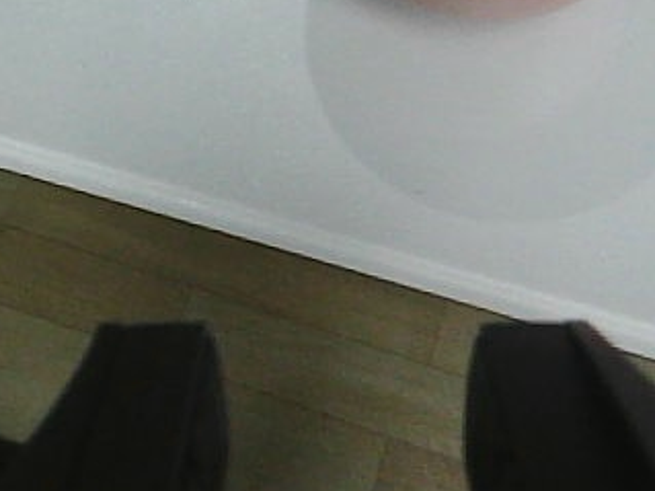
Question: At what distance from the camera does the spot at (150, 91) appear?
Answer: About 34.1 cm

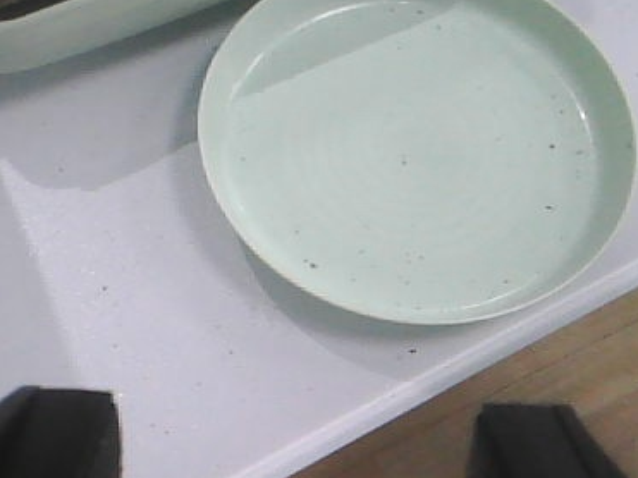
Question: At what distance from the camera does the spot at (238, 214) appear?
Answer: About 35.0 cm

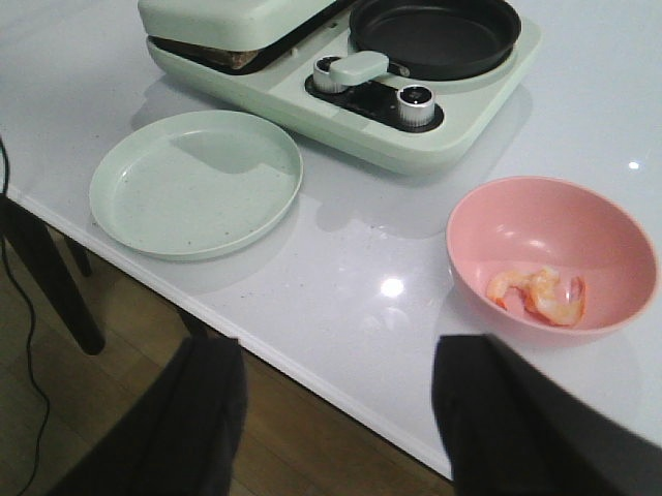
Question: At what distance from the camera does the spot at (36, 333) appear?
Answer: About 127.6 cm

